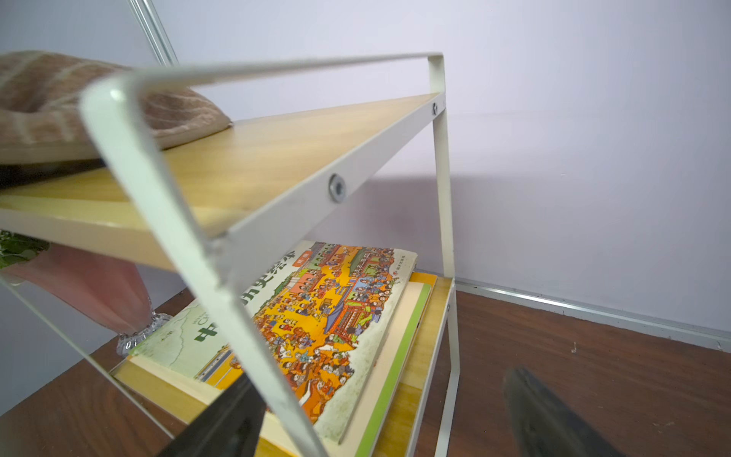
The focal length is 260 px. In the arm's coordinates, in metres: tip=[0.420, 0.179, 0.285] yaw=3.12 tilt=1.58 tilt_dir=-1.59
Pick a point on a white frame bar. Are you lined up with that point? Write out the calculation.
White frame bar: pixel (110, 124)
Where the gripper would land, going straight down: below the image
Gap right in the image: about -0.040 m
Gap up in the image: about -0.010 m, after correcting for the viewing angle (in raw pixels, the point is above the landing spot)
Image right, in the arm's axes = (cos(yaw), sin(yaw)) = (cos(3.12), sin(3.12)) = (-1.000, 0.022)
Image up, in the arm's axes = (-sin(yaw), cos(yaw)) = (-0.022, -1.000)
Move = gap right * image right + gap up * image up = -0.040 * (-1.000, 0.022) + (-0.010) * (-0.022, -1.000) = (0.040, 0.009) m
Goal = tip + move = (0.420, 0.179) + (0.040, 0.009) = (0.460, 0.188) m
Distance to move = sqrt(0.040^2 + 0.009^2) = 0.041 m
Lined up (within 0.02 m)? 0.041 >= 0.02, so no
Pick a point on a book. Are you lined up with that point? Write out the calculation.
Book: pixel (321, 307)
Where the gripper would land, going straight down: below the image
Gap right in the image: about -0.068 m
Gap up in the image: about 0.145 m
Image right, in the arm's axes = (cos(yaw), sin(yaw)) = (cos(3.12), sin(3.12)) = (-1.000, 0.022)
Image up, in the arm's axes = (-sin(yaw), cos(yaw)) = (-0.022, -1.000)
Move = gap right * image right + gap up * image up = -0.068 * (-1.000, 0.022) + 0.145 * (-0.022, -1.000) = (0.065, -0.146) m
Goal = tip + move = (0.420, 0.179) + (0.065, -0.146) = (0.485, 0.033) m
Distance to move = sqrt(0.065^2 + (-0.146)^2) = 0.160 m
Lined up (within 0.02 m)? 0.160 >= 0.02, so no
